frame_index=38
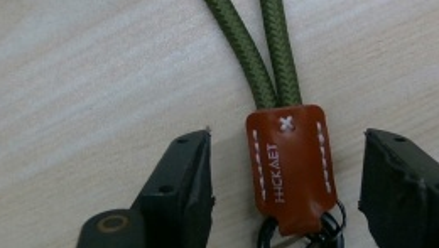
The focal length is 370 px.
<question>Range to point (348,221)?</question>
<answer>The depth is 12.2 centimetres.</answer>
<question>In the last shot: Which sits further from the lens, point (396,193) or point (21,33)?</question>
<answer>Probably point (21,33).</answer>
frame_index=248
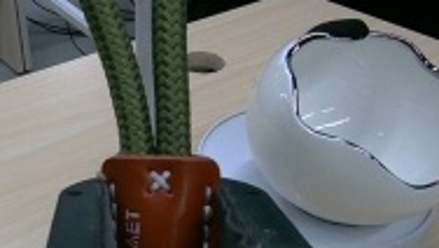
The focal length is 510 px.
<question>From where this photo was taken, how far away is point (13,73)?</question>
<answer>About 175.2 centimetres from the camera.</answer>
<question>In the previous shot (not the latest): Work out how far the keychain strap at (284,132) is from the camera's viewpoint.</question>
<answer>That's 11.0 centimetres.</answer>
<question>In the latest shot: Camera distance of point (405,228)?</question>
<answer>Around 35.9 centimetres.</answer>
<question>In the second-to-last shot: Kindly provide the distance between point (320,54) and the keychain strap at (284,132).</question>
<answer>Straight line: 3.2 centimetres.</answer>
